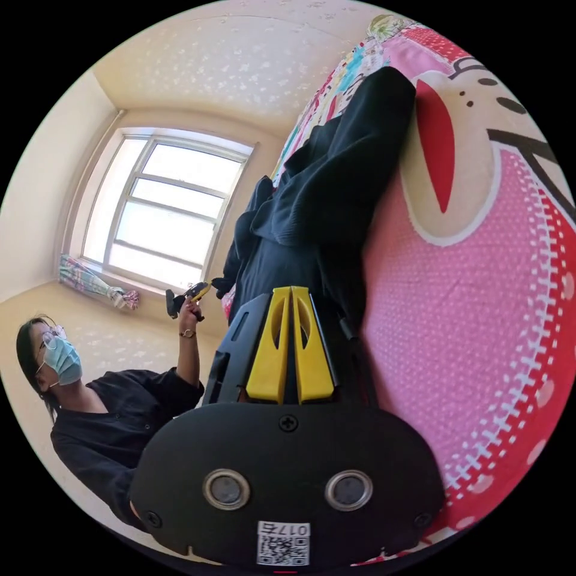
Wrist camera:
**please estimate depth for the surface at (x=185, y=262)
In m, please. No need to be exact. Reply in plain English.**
It's roughly 2.0 m from the lens.

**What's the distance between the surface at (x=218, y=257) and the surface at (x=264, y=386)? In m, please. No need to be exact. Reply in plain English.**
I get 2.2 m.

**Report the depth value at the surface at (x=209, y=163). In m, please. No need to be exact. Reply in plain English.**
The depth is 1.8 m.

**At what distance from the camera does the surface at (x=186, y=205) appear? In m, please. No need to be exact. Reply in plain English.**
It's 1.9 m away.

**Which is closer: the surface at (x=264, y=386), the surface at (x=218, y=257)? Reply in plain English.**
Pretty sure it's the surface at (x=264, y=386).

